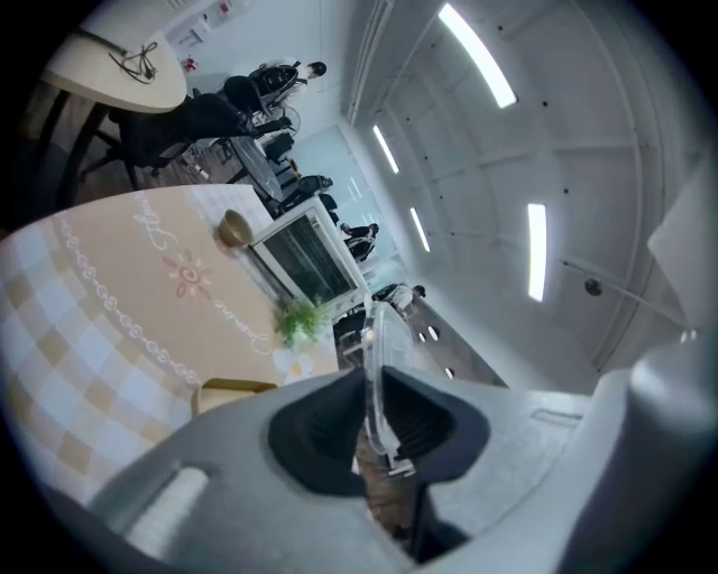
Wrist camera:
1. Tell me how far it is between the white toaster oven at (x=302, y=257) and the tan rectangular container at (x=230, y=396). (in metres) Answer in JSON.
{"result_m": 0.43}
2. How far is the tan rectangular container at (x=230, y=396) from me, looking through this camera? (in metres) Answer in JSON.
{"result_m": 0.20}
3. How far away from the viewer does the white toaster oven at (x=302, y=257) sit? (in metres) Answer in JSON.
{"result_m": 0.54}
4. Where along the depth axis is point (x=466, y=205), counting from the camera? (in metres) Answer in JSON.
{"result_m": 3.28}
